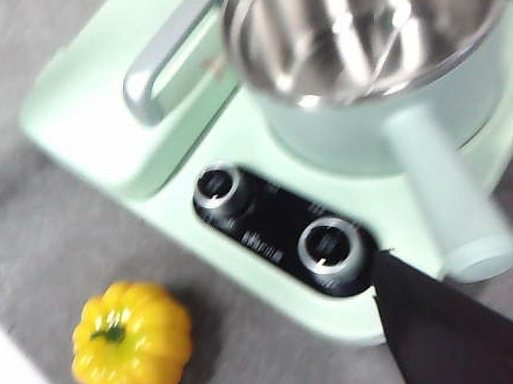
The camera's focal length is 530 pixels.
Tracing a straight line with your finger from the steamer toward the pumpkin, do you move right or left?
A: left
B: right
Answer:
A
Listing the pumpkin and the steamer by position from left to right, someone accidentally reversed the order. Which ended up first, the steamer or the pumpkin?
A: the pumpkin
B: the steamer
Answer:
B
